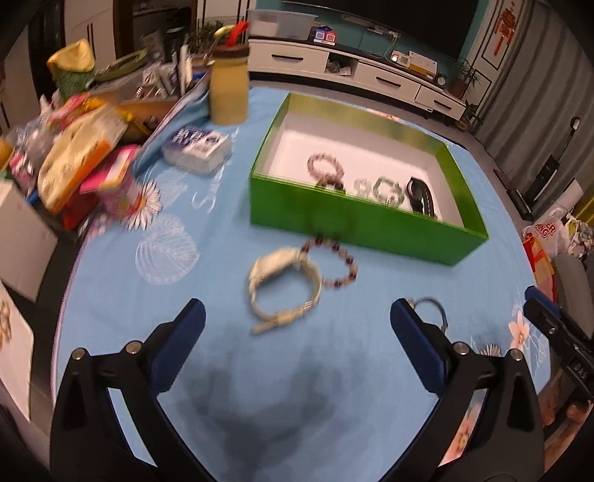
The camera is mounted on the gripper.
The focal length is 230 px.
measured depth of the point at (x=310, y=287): 22 cm
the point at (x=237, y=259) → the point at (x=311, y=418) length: 17 cm
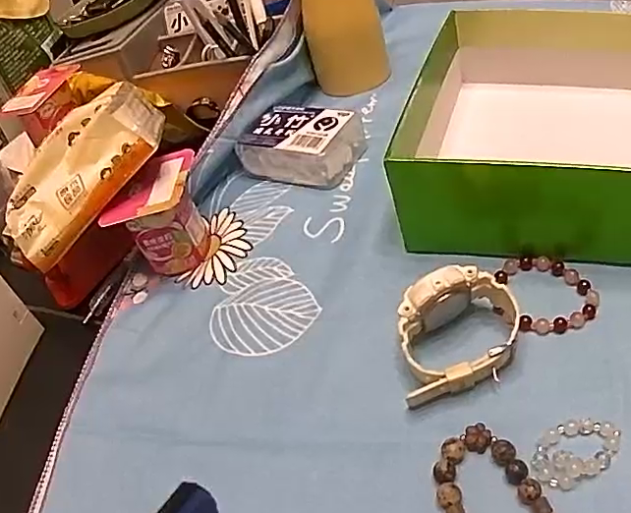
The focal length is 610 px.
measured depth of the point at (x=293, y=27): 51 cm
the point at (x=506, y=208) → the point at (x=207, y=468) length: 22 cm
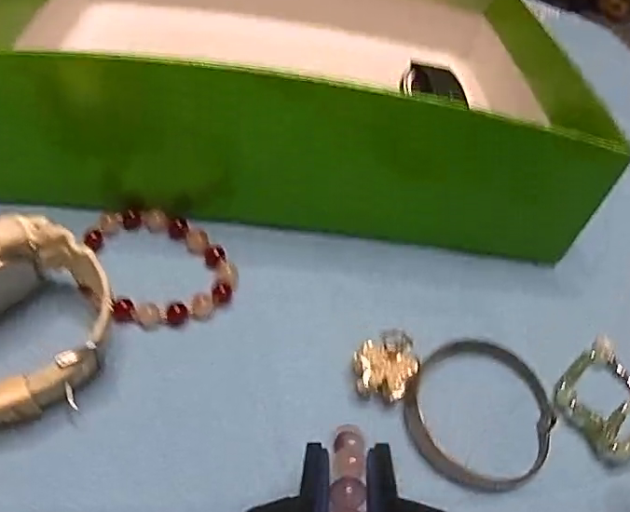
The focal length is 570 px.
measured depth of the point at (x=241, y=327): 20 cm
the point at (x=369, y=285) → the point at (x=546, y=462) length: 10 cm
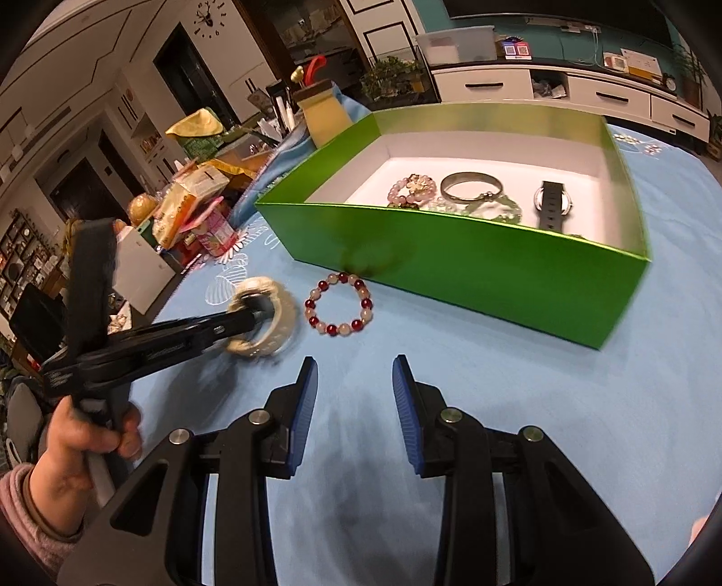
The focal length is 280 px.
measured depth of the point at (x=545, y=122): 18 cm
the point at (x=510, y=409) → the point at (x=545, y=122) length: 26 cm
